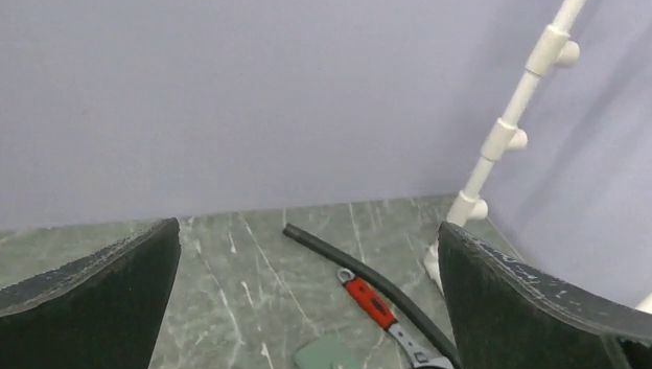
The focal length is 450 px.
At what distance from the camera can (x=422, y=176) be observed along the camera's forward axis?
1013 millimetres

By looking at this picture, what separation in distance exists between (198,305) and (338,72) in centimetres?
43.2

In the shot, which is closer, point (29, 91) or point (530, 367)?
point (530, 367)

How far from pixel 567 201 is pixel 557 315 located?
3.201ft

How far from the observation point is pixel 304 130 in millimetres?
801

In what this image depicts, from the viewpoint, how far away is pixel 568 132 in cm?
92.3

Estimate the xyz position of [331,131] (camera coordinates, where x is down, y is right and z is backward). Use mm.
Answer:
(-98, 10, -825)

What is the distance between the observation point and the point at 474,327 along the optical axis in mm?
112

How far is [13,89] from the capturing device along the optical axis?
0.576 metres

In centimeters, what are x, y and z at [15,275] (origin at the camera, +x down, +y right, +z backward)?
(13.1, -44.9, -64.6)

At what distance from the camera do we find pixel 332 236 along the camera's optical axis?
2.881 feet

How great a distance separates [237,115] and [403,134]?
34.5cm

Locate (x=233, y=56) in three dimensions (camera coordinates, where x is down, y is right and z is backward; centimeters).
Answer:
(-18.8, -13.7, -66.1)

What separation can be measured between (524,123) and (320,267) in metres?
0.583

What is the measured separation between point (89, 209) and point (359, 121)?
0.489 metres

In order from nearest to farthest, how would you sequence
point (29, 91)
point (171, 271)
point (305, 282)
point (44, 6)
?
point (171, 271)
point (44, 6)
point (29, 91)
point (305, 282)

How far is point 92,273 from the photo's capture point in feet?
0.316

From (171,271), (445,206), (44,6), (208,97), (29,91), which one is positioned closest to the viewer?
(171,271)

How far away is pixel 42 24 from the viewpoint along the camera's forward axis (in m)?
0.540

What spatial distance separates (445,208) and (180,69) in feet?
2.190

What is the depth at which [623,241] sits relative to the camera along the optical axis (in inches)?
32.85

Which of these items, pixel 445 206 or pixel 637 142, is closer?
pixel 637 142

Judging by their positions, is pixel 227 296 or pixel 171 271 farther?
pixel 227 296
